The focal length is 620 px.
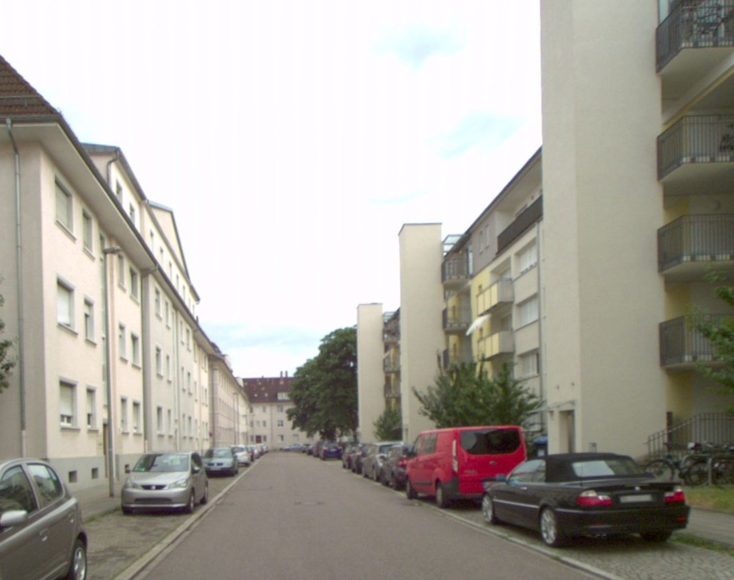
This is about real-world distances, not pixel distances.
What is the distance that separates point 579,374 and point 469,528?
9.07 m

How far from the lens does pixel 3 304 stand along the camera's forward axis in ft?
54.1

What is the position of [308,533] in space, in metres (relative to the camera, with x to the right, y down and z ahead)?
(-1.04, 4.29, 10.45)

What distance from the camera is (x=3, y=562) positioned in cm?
423

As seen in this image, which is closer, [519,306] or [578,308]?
[578,308]

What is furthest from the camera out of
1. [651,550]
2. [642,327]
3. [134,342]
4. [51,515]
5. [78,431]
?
[134,342]

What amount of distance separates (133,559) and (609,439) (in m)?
15.1

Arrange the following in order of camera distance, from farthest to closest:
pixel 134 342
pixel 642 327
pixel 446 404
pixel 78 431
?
pixel 446 404 > pixel 134 342 > pixel 642 327 > pixel 78 431

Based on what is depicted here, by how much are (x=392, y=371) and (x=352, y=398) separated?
8.62 metres

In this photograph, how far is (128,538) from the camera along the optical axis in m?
10.2

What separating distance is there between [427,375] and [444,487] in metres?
29.2

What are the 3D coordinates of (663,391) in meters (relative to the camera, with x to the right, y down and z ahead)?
(8.63, 3.13, 19.59)

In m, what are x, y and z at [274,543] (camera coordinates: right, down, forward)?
(-1.54, 4.14, 9.61)

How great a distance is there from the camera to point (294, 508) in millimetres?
15055

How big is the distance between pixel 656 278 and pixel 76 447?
18.4 metres

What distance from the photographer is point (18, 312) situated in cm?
1652

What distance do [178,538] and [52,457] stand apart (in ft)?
26.1

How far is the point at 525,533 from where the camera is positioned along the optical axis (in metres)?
10.9

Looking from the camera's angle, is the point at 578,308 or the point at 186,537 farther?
the point at 578,308

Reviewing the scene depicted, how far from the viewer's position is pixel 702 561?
8.34 m

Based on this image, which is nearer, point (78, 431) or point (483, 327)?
point (78, 431)

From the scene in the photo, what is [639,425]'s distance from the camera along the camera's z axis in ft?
63.2

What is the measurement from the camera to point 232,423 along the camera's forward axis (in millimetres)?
75949
